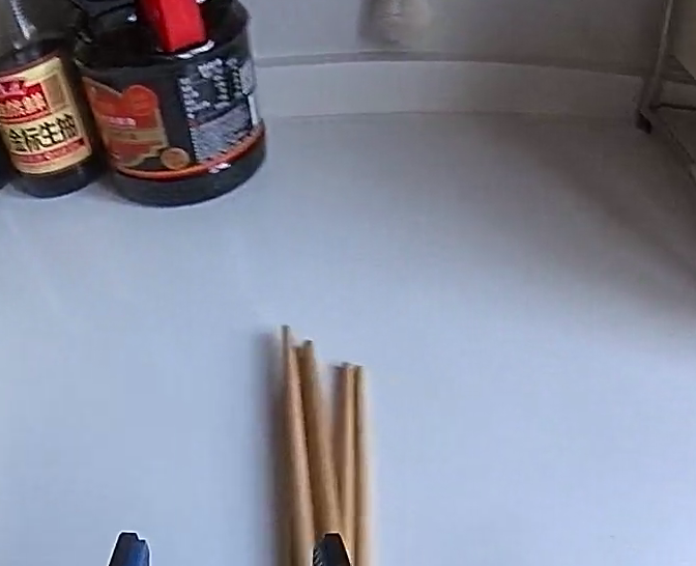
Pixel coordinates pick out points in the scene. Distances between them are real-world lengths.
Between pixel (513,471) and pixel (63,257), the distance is 27.3 cm.
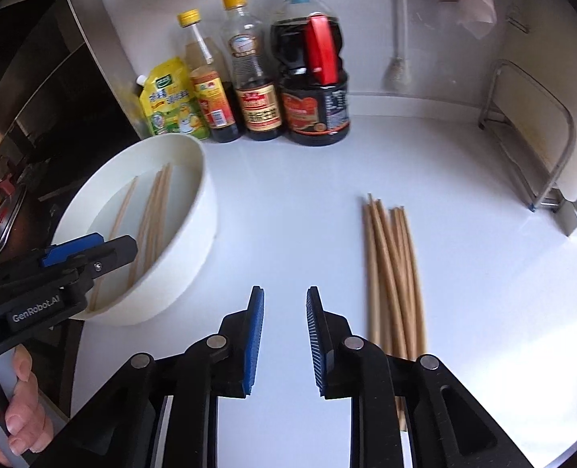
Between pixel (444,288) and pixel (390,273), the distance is 6.5 cm.
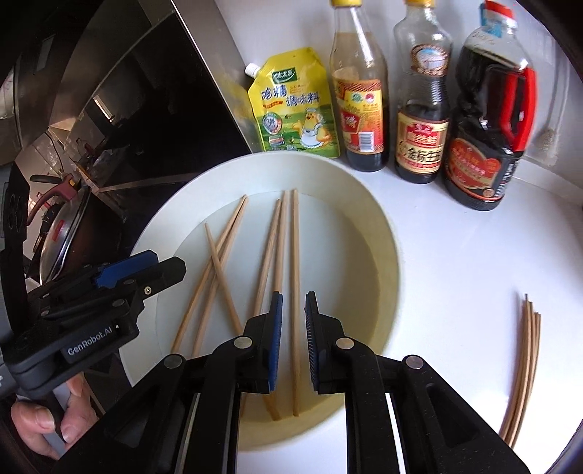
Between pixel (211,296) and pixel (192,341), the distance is 5.4 cm.
